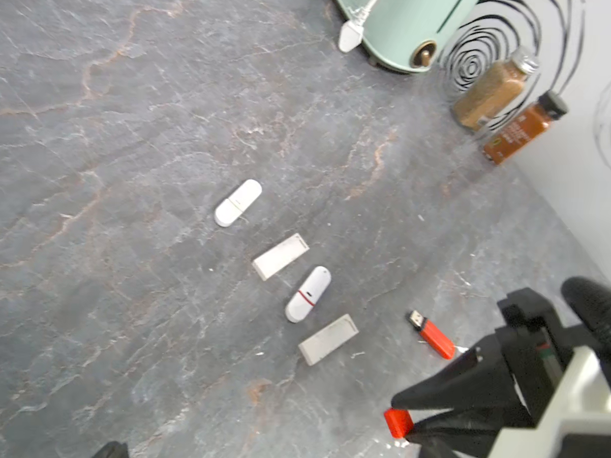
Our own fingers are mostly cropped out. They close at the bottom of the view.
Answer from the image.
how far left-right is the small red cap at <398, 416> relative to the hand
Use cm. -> Right 8.5 centimetres
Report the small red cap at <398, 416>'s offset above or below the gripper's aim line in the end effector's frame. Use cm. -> Down 10.2 centimetres
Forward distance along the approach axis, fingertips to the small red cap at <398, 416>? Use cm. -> 9.8 centimetres
